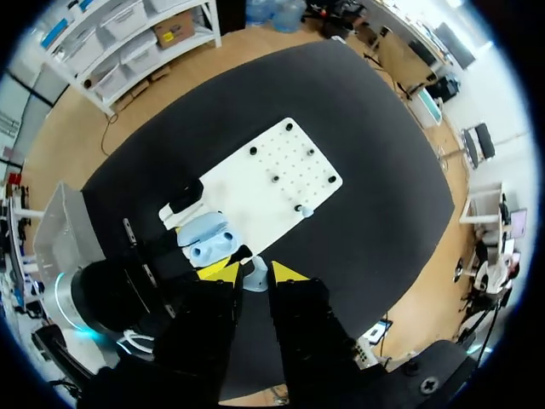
[request] From the camera, how far is the spot at <221, 112>? Roughly is fine. Tell me briefly.
[reply] Close to 31 centimeters.
[request] What's the camera depth reading for the spot at <327, 221>? Roughly is fine. Tell me briefly.
[reply] Estimated at 30 centimeters.
[request] distance camera the spot at <168, 112>
Roughly is fine. Tell me briefly.
[reply] That's 31 centimeters.
[request] what depth is the spot at <203, 205> at
Roughly is fine. Tell me briefly.
[reply] The camera is 28 centimeters from the spot at <203, 205>.
[request] Where along the depth axis is the spot at <207, 111>, counting from the camera? Roughly is fine. Tell me briefly.
[reply] Roughly 31 centimeters.
[request] More than 60 centimeters between the camera and the spot at <116, 169>? Answer yes or no.
[reply] no
[request] Along the viewing direction, how far away is the spot at <354, 327>? Roughly is fine. Tell me briefly.
[reply] Roughly 28 centimeters from the viewpoint.
